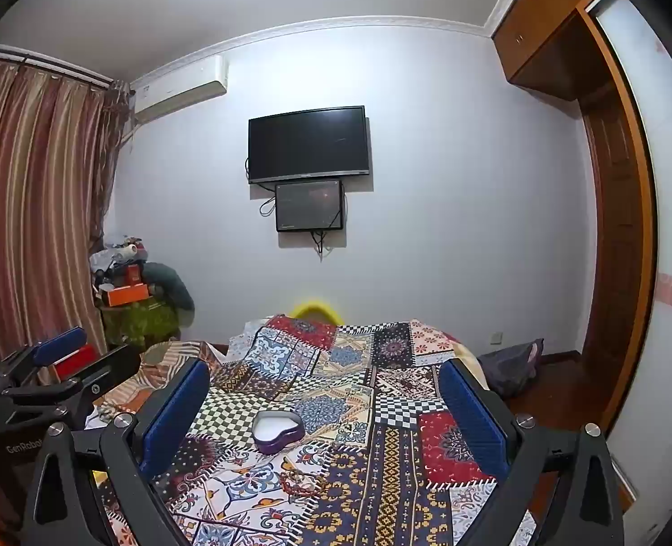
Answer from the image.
* **the surface at (158, 173) distance from lens:** 1.72 meters
* **the surface at (111, 179) to the surface at (405, 266) straight line:** 2.43 meters
* **measured depth of the surface at (111, 179):** 1.69 meters
* **the surface at (523, 106) camera depth:** 1.37 meters
